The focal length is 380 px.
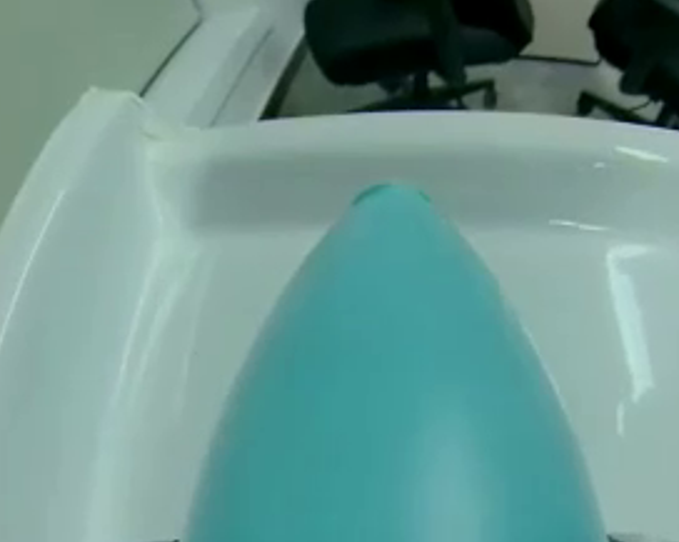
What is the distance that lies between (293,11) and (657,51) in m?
1.487

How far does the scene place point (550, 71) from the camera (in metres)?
1.572

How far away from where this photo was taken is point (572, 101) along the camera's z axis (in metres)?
1.460

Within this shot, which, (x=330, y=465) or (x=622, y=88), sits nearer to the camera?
(x=330, y=465)

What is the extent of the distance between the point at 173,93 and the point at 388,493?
132.0cm

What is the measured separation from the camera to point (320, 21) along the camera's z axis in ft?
3.389

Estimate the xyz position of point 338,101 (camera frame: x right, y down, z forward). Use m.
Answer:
(-0.015, -0.711, 1.575)

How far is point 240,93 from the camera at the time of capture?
1298 mm

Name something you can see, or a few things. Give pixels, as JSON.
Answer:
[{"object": "bottle", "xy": [393, 518]}]

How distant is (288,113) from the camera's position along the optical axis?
5.254 ft

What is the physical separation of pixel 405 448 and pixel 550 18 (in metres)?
2.105

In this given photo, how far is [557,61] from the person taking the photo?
1.608m

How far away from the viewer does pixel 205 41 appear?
126.8 cm

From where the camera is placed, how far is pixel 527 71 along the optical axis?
1585 mm

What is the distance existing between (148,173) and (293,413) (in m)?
0.153

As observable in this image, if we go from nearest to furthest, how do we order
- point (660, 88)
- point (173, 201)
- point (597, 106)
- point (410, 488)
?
point (410, 488)
point (173, 201)
point (660, 88)
point (597, 106)

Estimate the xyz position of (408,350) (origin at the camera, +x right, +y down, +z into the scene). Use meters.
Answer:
(0.012, 0.013, 0.063)

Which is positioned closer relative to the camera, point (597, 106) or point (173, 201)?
point (173, 201)
